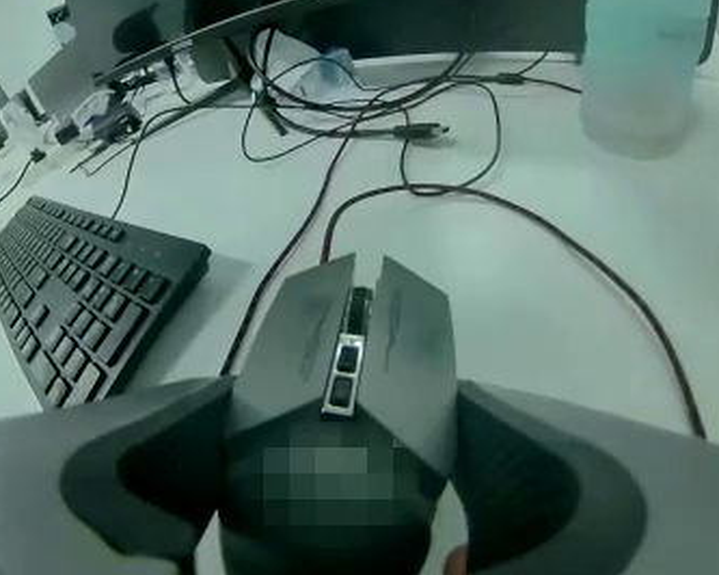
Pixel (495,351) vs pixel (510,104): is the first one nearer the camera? Yes
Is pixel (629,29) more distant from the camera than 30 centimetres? No
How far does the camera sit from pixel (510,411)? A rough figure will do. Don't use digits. Nine centimetres
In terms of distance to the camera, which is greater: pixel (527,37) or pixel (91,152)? Pixel (91,152)
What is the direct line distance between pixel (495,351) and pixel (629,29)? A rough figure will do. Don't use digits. Nineteen centimetres
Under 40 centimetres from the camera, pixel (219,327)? Yes
